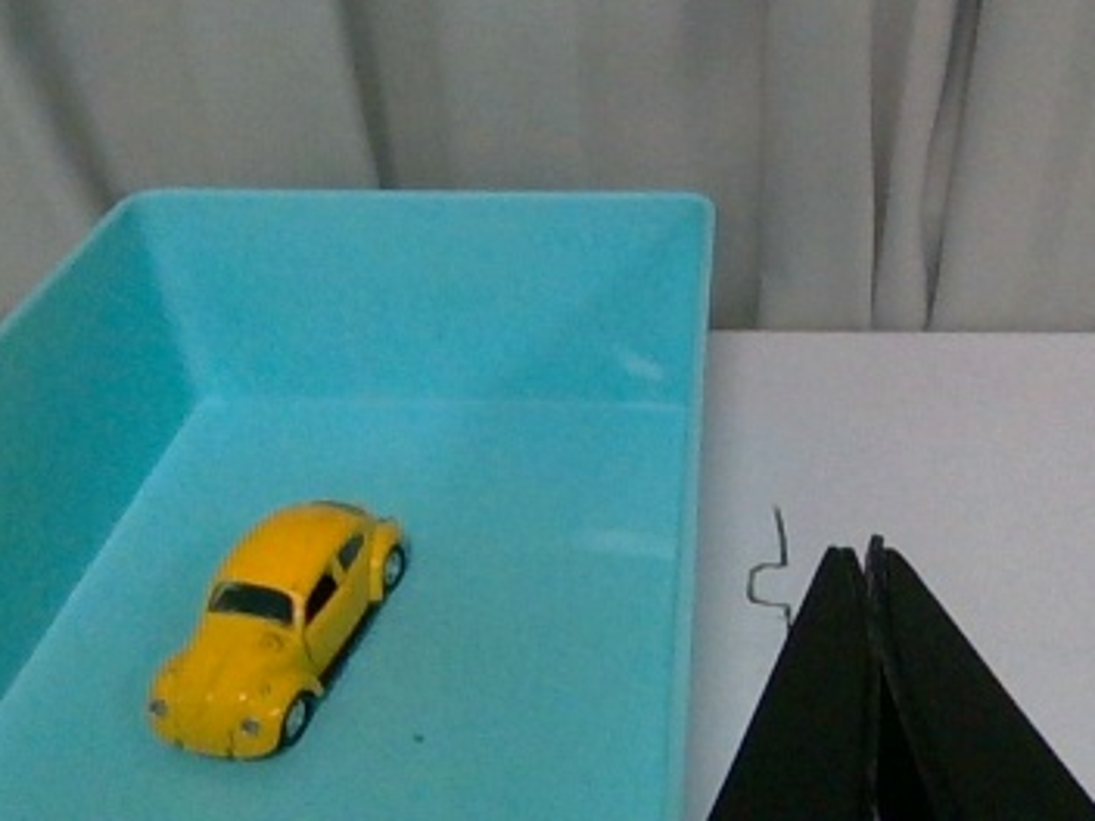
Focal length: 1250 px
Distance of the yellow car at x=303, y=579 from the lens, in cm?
Approximately 40.4 centimeters
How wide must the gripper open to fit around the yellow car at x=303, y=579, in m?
Approximately 0.046 meters
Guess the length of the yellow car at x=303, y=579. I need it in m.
Approximately 0.090 meters
